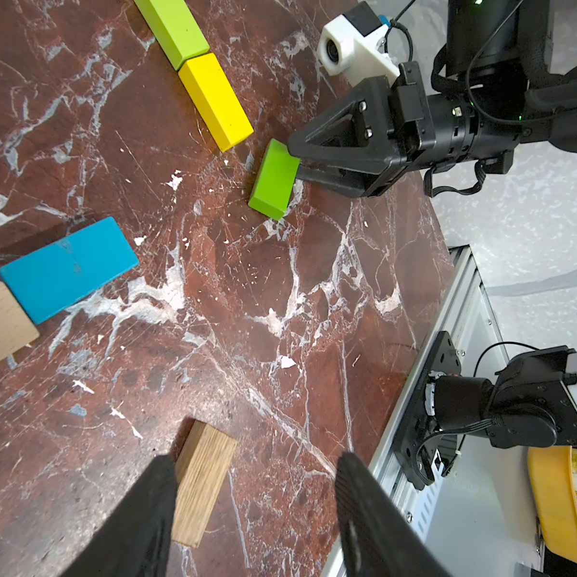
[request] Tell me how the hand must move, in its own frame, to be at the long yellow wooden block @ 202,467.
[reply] It's 3.3 cm left, 9.5 cm down and 6.8 cm forward in the gripper's frame.
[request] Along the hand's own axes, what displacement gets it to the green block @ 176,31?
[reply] Measured from the fingertips in the gripper frame, the green block @ 176,31 lies 5.6 cm left, 13.6 cm up and 21.7 cm forward.
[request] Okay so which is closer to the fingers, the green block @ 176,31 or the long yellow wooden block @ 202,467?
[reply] The closer one is the long yellow wooden block.
